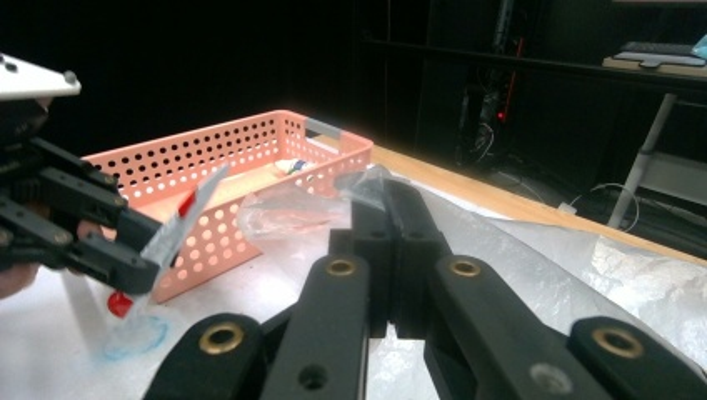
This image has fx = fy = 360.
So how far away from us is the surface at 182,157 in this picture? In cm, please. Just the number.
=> 48.6
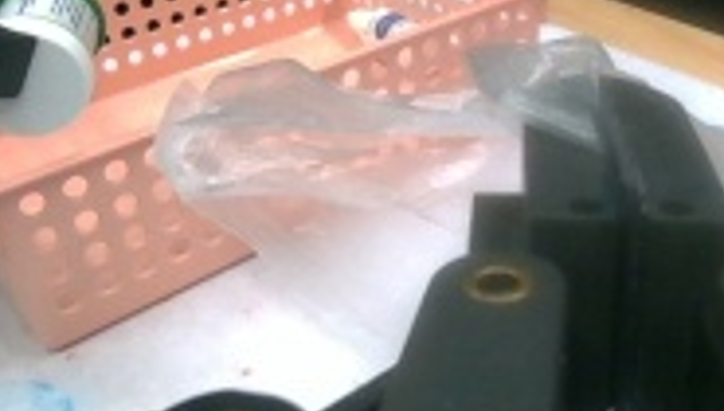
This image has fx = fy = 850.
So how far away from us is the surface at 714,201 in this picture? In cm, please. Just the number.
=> 7.9
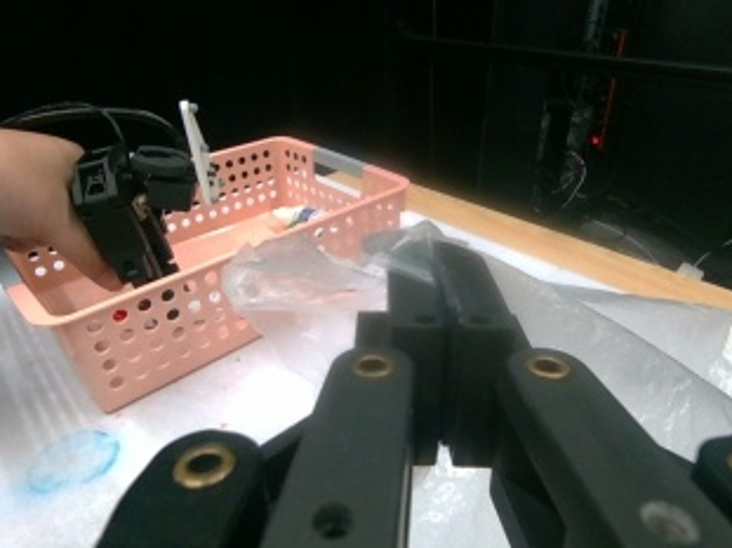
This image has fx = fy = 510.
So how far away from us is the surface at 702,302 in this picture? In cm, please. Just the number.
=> 42.9
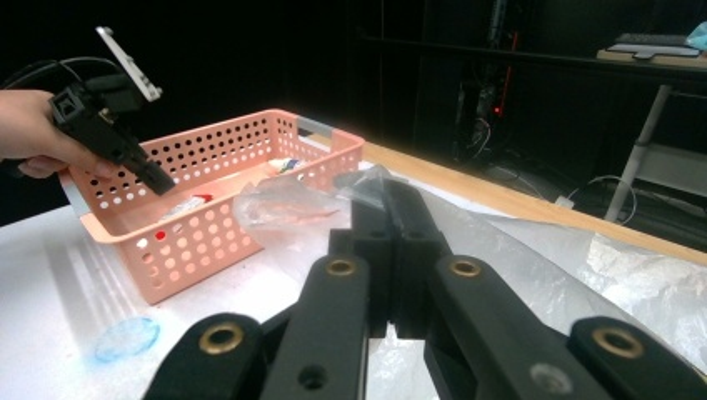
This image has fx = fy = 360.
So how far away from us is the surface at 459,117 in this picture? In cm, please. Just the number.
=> 181.0
